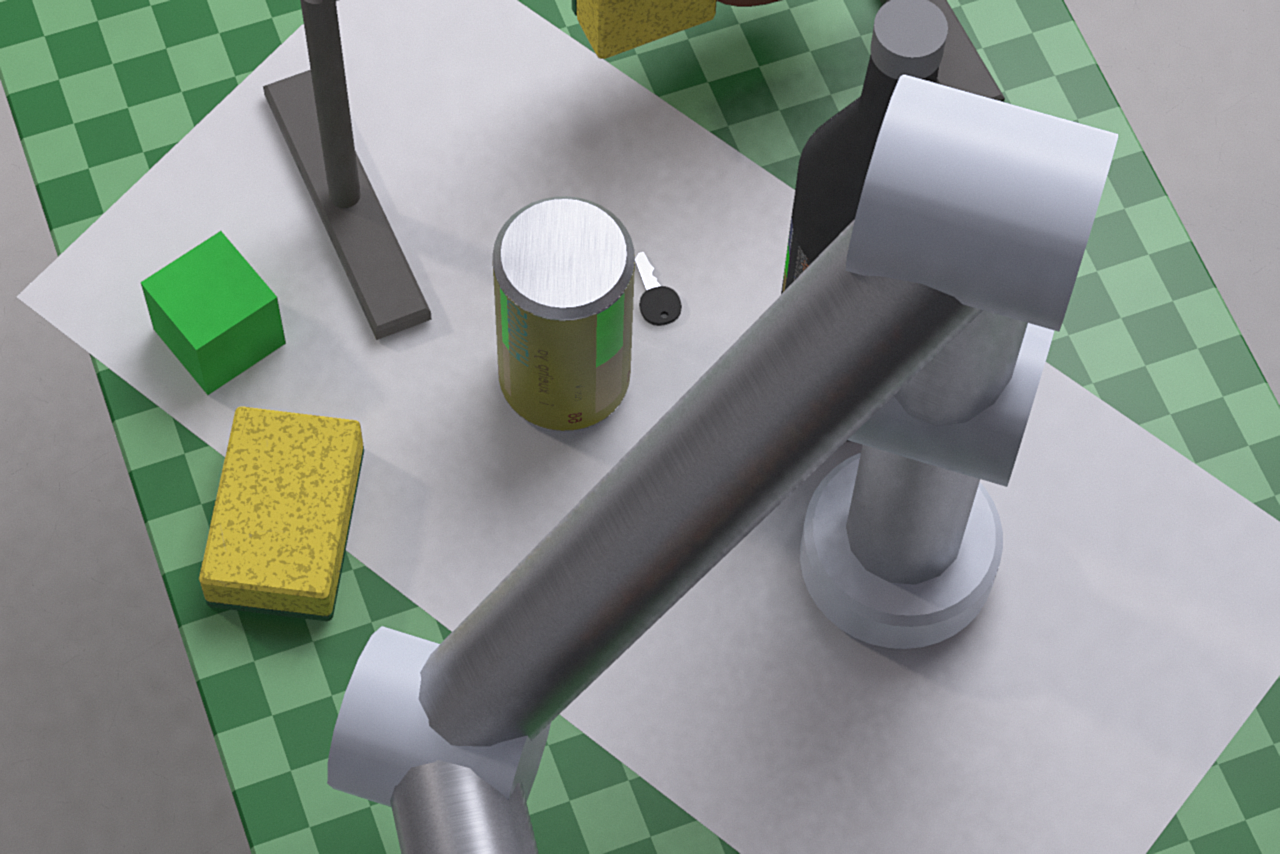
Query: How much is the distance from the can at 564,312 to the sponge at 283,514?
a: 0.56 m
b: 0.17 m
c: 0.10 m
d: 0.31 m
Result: b
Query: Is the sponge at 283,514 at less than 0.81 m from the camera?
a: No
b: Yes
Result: a
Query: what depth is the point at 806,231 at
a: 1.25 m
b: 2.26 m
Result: a
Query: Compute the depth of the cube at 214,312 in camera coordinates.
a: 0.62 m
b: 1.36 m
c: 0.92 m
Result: b
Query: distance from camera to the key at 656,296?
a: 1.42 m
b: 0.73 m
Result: a
